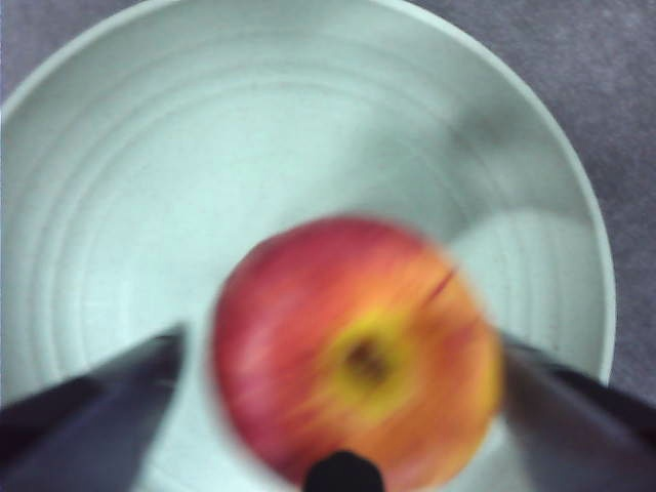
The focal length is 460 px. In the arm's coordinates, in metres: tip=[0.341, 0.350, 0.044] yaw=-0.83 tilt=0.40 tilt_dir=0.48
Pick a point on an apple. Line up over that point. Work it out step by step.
Apple: at (356, 345)
Where the gripper would land: (335, 333)
Gap right in the picture ≈ -0.001 m
Gap up in the picture ≈ 0.005 m (measured parallel to the ground, though from here the point appears below the landing spot)
Picture right, in the arm's axes = (cos(yaw), sin(yaw)) = (cos(-0.83), sin(-0.83)) = (0.675, -0.738)
Picture up, in the arm's axes = (-sin(yaw), cos(yaw)) = (0.738, 0.675)
Move = gap right × picture right + gap up × picture up = -0.001 × (0.675, -0.738) + 0.005 × (0.738, 0.675) = (0.003, 0.004) m
New position = tip + move = (0.341, 0.350) + (0.003, 0.004) = (0.344, 0.354) m
Distance to move = √(0.003² + 0.004²) = 0.005 m
Lined up before the move (within 0.02 m)? 0.005 < 0.02, so yes
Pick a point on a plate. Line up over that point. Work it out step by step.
Plate: at (197, 127)
Where the gripper would land: (335, 333)
Gap right in the picture ≈ -0.045 m
Gap up in the picture ≈ 0.064 m
Picture right, in the arm's axes = (cos(yaw), sin(yaw)) = (cos(-0.83), sin(-0.83)) = (0.675, -0.738)
Picture up, in the arm's axes = (-sin(yaw), cos(yaw)) = (0.738, 0.675)
Move = gap right × picture right + gap up × picture up = -0.045 × (0.675, -0.738) + 0.064 × (0.738, 0.675) = (0.017, 0.076) m
New position = tip + move = (0.341, 0.350) + (0.017, 0.076) = (0.358, 0.426) m
Distance to move = √(0.017² + 0.076²) = 0.078 m
Lined up before the move (within 0.02 m)? 0.078 ≥ 0.02, so no
